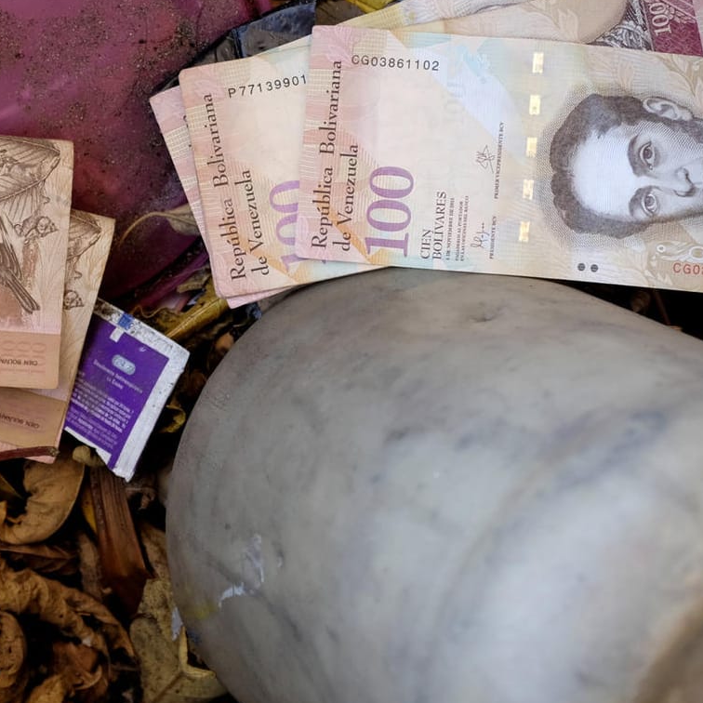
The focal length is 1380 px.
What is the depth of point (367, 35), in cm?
40.1
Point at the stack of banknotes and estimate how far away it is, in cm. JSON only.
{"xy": [519, 134], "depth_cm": 40.0}
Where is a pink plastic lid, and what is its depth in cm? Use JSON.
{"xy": [5, 18], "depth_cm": 41.2}
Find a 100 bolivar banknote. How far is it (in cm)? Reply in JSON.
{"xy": [275, 114], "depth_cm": 40.8}
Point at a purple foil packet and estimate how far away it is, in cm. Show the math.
Location: (122, 387)
Opposite edges: (110, 469), (132, 317)
Size in the image = sqrt((132 - 110)^2 + (469 - 317)^2) = 154 px
Actual size ≈ 4.8 cm
Distance from the camera = focal length * actual size / size in the image = 1380 * 4.8 / 154 = 43.0 cm
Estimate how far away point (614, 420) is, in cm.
29.4
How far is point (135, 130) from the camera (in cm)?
43.2
